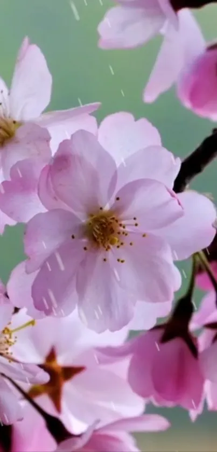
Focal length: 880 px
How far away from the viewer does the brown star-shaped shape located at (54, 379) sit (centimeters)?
Somewhere near 17.0 centimeters.
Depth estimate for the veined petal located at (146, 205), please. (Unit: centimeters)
I'd say 14.0 centimeters.
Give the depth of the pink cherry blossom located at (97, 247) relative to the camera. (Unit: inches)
5.8 inches.
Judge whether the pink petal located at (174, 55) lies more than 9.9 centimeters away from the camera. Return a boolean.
true
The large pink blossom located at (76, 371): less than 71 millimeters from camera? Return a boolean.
false
